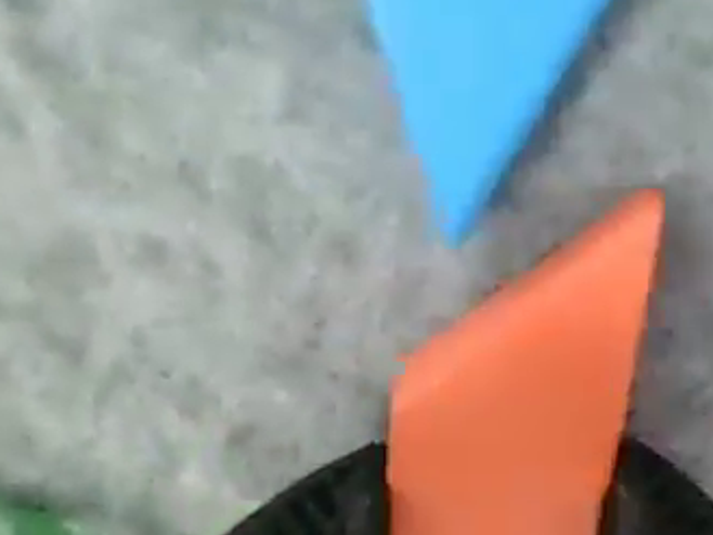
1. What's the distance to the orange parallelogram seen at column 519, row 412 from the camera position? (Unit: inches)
4.0 inches from the camera.
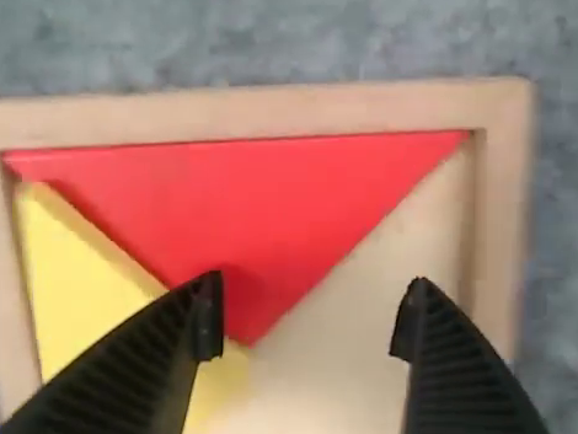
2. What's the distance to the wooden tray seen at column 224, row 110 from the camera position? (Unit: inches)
4.6 inches from the camera.
